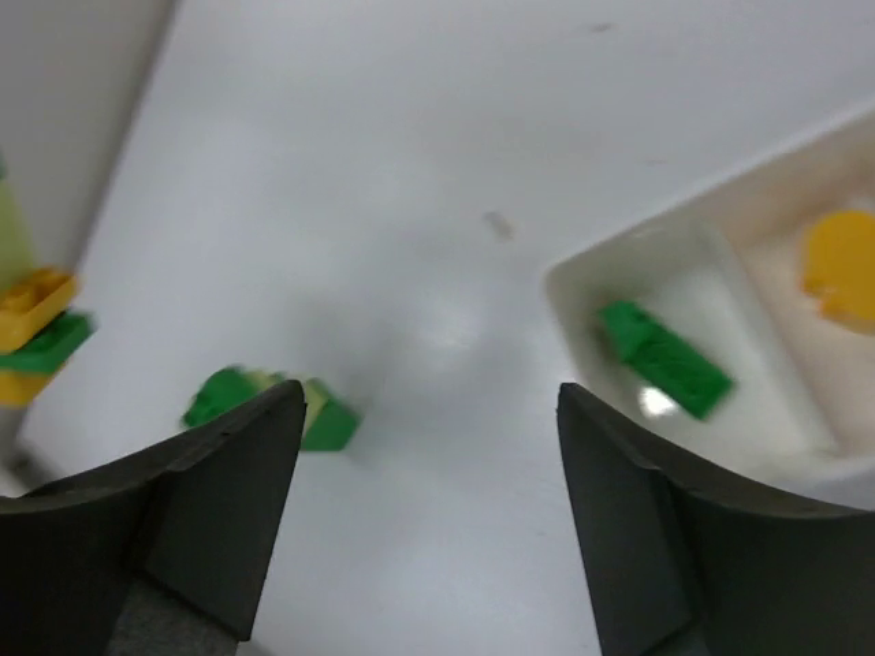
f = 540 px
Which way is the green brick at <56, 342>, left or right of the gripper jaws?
left
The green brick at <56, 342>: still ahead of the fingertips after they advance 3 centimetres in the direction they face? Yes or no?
yes
